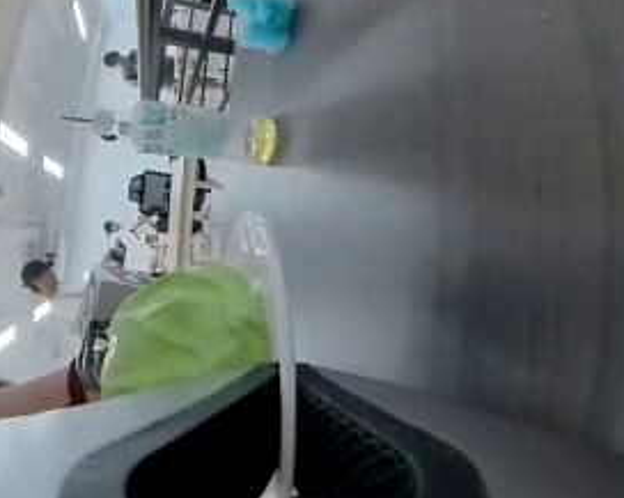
Estimate the distance from the camera to pixel [333, 184]. Give it in centimetres. No need to be exact. Answer: 29
Is it pixel [292, 28] or pixel [92, 214] that's farther from the camera? Answer: pixel [92, 214]
Find the depth of pixel [17, 5]. Give it in centimetres. No need to be exact. Answer: 234
